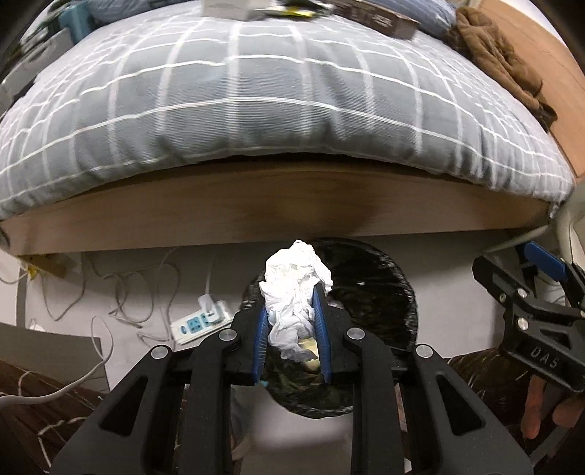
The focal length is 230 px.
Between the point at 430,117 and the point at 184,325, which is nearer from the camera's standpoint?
the point at 430,117

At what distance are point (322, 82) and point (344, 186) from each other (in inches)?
4.85

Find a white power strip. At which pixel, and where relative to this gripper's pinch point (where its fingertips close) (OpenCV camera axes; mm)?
(199, 322), offset (-221, 165, 361)

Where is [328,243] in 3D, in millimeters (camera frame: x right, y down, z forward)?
(61, 5, 355)

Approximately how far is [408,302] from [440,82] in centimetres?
32.2

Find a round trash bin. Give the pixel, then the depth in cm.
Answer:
[395, 299], 35.4 cm

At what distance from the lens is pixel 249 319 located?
0.09 meters

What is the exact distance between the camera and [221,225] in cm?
28.4

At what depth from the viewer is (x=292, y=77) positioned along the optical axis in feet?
0.39

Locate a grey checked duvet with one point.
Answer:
(255, 98)

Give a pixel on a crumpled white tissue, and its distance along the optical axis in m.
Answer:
(294, 292), 0.108 m

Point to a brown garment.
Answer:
[501,69]

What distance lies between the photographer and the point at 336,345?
0.240 feet

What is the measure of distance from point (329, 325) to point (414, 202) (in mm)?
262

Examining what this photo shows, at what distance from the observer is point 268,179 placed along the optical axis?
207 mm

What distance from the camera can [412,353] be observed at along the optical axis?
0.06m

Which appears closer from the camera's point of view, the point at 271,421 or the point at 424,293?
the point at 271,421

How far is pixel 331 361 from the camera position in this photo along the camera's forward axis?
0.219 ft

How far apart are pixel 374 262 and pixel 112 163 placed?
1.247 feet

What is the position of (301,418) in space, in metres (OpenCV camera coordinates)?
(0.028, 0.463, 0.450)

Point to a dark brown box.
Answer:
(380, 18)

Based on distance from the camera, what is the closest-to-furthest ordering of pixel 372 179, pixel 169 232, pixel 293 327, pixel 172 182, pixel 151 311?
pixel 293 327 < pixel 172 182 < pixel 372 179 < pixel 169 232 < pixel 151 311

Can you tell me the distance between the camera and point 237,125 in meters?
0.13
